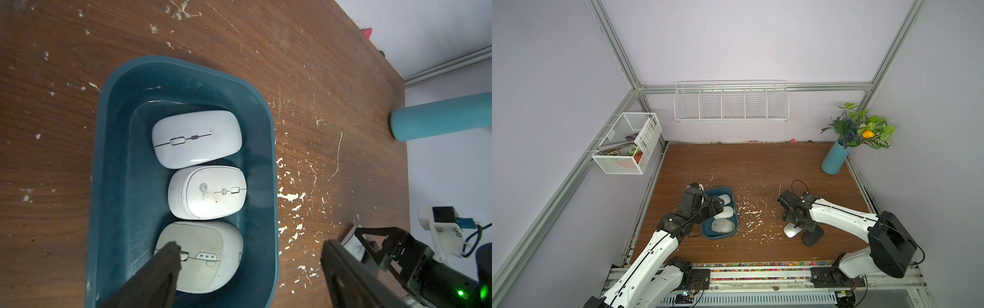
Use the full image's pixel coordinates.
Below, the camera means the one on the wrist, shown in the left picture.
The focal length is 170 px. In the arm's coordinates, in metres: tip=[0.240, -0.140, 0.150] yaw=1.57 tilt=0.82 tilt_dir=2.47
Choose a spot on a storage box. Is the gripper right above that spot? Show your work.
Storage box: pixel (273, 159)
Where the gripper would land: (191, 215)
Offset right in the image ≈ 0.082 m
Offset up in the image ≈ 0.057 m
Image right, in the arm's axes = (cos(yaw), sin(yaw)) = (cos(1.57), sin(1.57)) = (0.001, 1.000)
Image up, in the arm's axes = (-sin(yaw), cos(yaw)) = (-1.000, 0.001)
Move = offset right × image right + offset up × image up = 0.082 × (0.001, 1.000) + 0.057 × (-1.000, 0.001) = (-0.057, 0.082) m
Goal = tip + move = (0.240, -0.140) + (-0.057, 0.082) = (0.183, -0.058) m
Distance to move = √((-0.057)² + 0.082²) = 0.100 m
Lined up (within 0.02 m)? 0.100 ≥ 0.02, so no
